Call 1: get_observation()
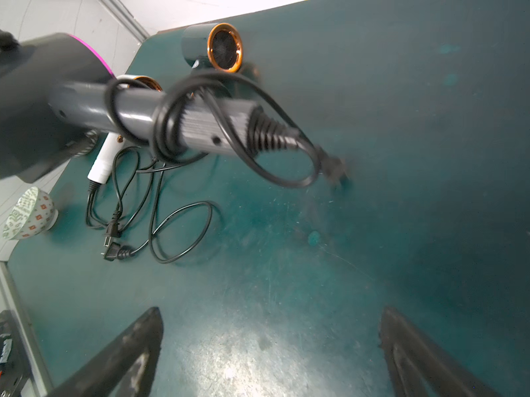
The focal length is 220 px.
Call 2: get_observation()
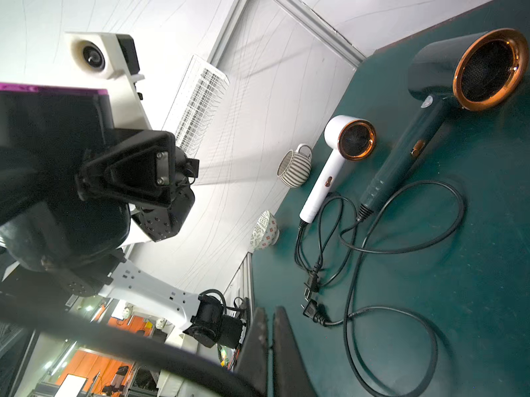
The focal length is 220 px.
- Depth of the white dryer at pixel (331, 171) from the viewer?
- 48.7 centimetres
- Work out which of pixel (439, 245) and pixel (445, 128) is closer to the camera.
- pixel (439, 245)
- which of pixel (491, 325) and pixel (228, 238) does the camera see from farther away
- pixel (228, 238)
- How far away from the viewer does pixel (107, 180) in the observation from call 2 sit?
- 16.0 centimetres
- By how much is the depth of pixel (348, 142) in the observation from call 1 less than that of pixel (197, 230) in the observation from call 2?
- 56.1 centimetres
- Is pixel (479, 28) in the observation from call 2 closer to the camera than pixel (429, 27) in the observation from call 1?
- no
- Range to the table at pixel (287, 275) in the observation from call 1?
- 24.7 centimetres
